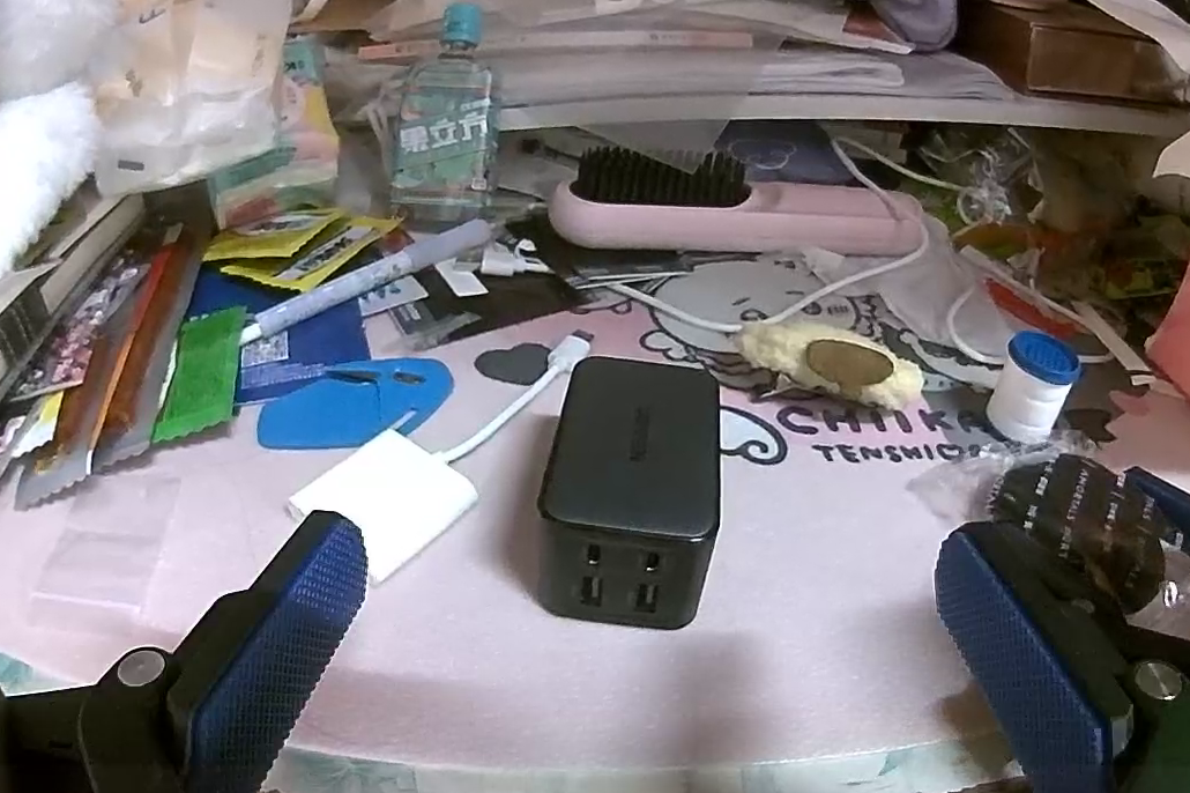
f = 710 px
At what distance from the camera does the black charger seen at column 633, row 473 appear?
That's 16.7cm.
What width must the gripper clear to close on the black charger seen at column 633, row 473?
It measures about 4.2cm.
